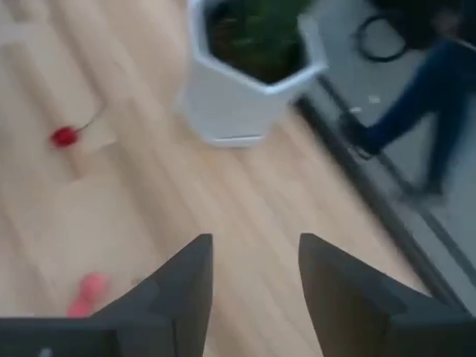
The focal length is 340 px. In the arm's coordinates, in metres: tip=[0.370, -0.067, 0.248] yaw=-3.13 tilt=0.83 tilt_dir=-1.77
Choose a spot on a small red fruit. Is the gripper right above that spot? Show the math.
Small red fruit: pixel (65, 135)
Where the gripper would land: (182, 314)
Error right in the picture ~ -0.146 m
Error up in the picture ~ 0.184 m
Picture right, in the arm's axes = (cos(yaw), sin(yaw)) = (cos(-3.13), sin(-3.13)) = (-1.000, -0.012)
Picture up, in the arm's axes = (-sin(yaw), cos(yaw)) = (0.012, -1.000)
Move = error right * picture right + error up * picture up = -0.146 * (-1.000, -0.012) + 0.184 * (0.012, -1.000) = (0.148, -0.182) m
Goal = tip + move = (0.370, -0.067) + (0.148, -0.182) = (0.518, -0.249) m
Distance to move = sqrt(0.148**2 + (-0.182)**2) = 0.235 m
Lined up (within 0.02 m)? 0.235 >= 0.02, so no
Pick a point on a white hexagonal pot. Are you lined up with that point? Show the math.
White hexagonal pot: pixel (230, 106)
Where the gripper would land: (182, 314)
Error right in the picture ~ 0.026 m
Error up in the picture ~ 0.193 m
Picture right, in the arm's axes = (cos(yaw), sin(yaw)) = (cos(-3.13), sin(-3.13)) = (-1.000, -0.012)
Picture up, in the arm's axes = (-sin(yaw), cos(yaw)) = (0.012, -1.000)
Move = error right * picture right + error up * picture up = 0.026 * (-1.000, -0.012) + 0.193 * (0.012, -1.000) = (-0.024, -0.193) m
Goal = tip + move = (0.370, -0.067) + (-0.024, -0.193) = (0.346, -0.260) m
Distance to move = sqrt((-0.024)**2 + (-0.193)**2) = 0.194 m
Lined up (within 0.02 m)? 0.194 >= 0.02, so no
